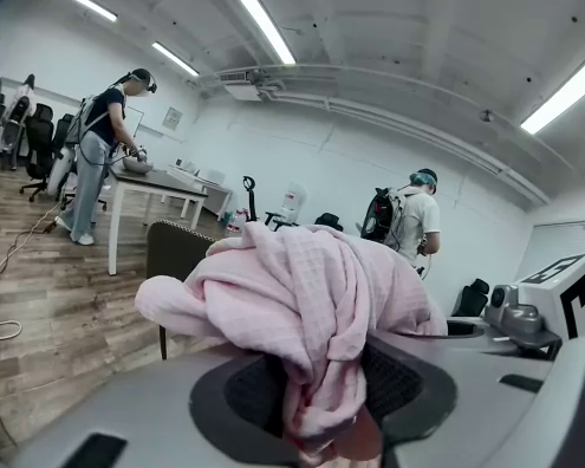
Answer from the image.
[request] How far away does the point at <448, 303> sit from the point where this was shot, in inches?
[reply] The depth is 76.7 inches.
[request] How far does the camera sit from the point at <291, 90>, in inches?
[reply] Roughly 117.6 inches.
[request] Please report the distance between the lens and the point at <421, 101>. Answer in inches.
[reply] 75.9 inches.
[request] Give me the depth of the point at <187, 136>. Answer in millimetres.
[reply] The point at <187, 136> sits about 4602 millimetres away.
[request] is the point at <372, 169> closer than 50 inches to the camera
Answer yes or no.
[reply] no
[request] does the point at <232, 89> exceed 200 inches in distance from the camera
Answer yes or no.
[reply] no
